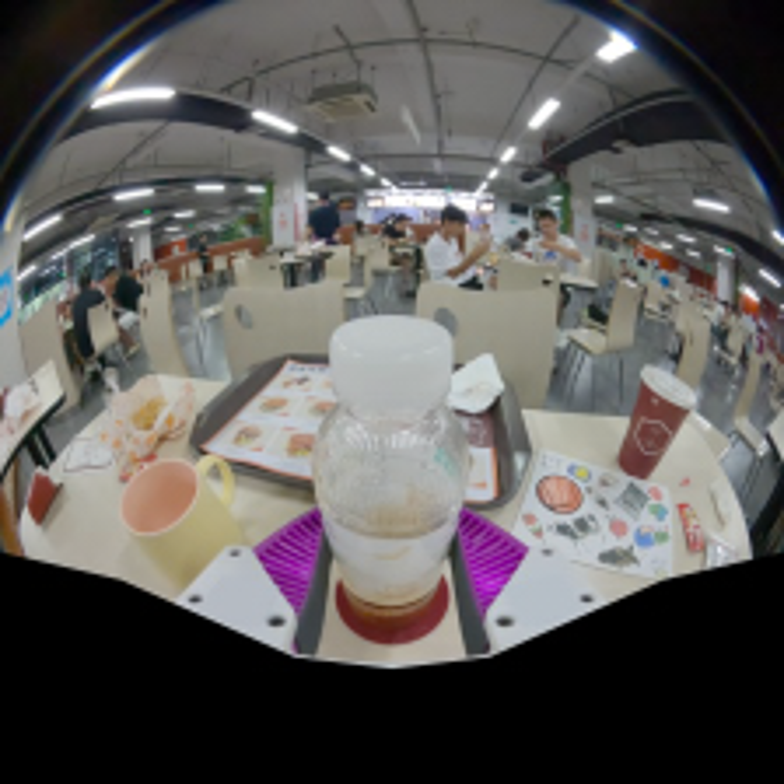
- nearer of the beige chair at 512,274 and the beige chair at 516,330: the beige chair at 516,330
